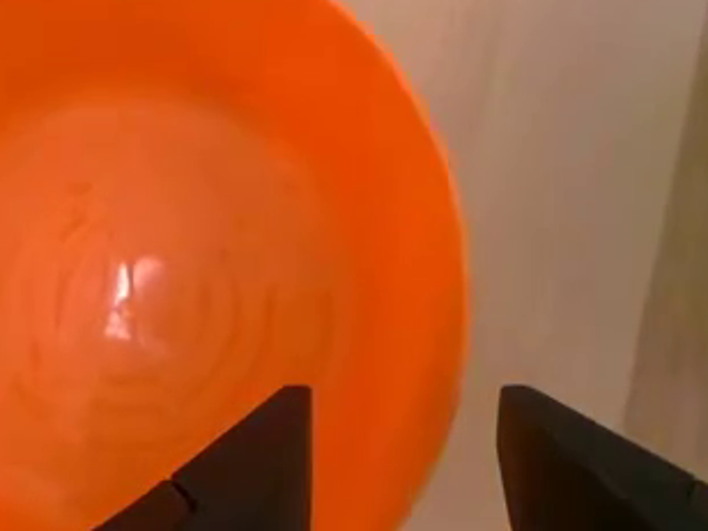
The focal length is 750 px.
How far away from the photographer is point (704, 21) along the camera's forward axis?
16.7 cm

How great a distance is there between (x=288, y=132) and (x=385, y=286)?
0.035 metres

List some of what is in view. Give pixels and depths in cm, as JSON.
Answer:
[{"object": "glossy red-orange plastic mini bowl", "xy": [51, 254], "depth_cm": 14.2}]

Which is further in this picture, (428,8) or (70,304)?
(428,8)

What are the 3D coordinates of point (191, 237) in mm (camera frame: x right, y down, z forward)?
(-32, -5, 145)

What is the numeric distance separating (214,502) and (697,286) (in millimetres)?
128

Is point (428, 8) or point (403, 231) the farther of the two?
point (428, 8)

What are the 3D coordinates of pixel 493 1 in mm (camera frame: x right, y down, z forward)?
(30, -58, 165)

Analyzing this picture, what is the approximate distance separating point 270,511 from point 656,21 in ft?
0.470

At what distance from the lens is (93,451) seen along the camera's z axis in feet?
0.464

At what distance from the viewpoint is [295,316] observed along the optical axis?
0.144m

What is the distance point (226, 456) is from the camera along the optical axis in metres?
0.080

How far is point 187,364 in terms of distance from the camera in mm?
144

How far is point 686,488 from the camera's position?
73mm

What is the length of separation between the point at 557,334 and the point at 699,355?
3.1 centimetres

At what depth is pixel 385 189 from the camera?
12.6 cm

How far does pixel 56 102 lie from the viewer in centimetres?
13.9
